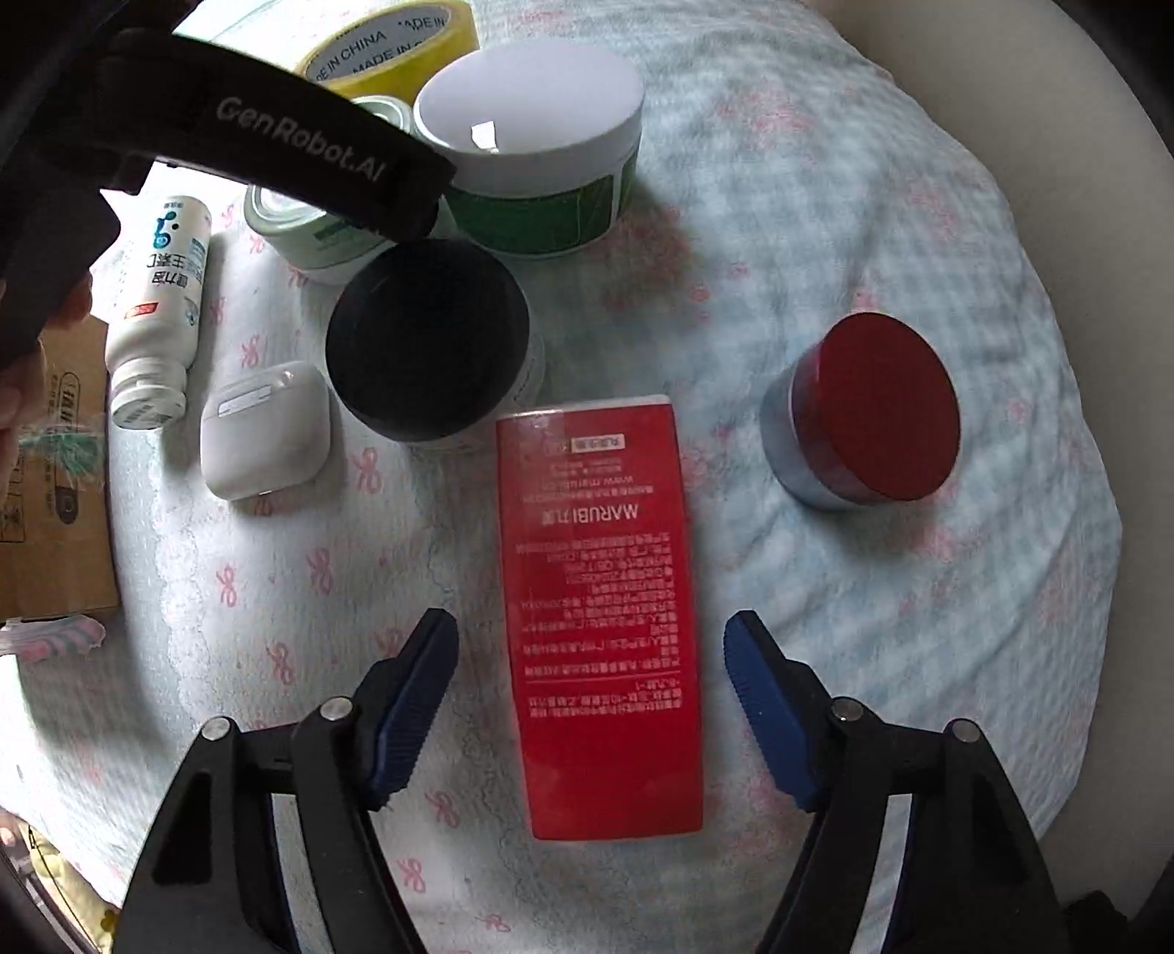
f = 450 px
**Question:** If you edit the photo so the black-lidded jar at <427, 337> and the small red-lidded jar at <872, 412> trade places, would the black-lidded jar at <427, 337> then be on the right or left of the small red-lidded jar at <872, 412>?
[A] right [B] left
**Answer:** A

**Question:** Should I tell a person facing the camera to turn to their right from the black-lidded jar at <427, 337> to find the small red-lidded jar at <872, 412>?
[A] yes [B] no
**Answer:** B

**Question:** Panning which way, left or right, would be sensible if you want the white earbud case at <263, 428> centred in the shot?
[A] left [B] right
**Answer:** A

